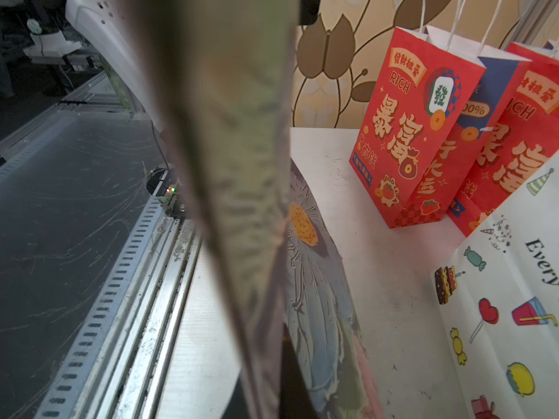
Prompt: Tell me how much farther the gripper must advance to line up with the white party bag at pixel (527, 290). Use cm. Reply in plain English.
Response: To be level with the white party bag at pixel (527, 290), the gripper must still advance 9.7 cm.

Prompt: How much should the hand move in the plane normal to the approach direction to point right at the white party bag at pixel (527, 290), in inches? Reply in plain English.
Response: Aligning the claw with the white party bag at pixel (527, 290) in the gripper frame takes 9.1 in to the right and 2.8 in down.

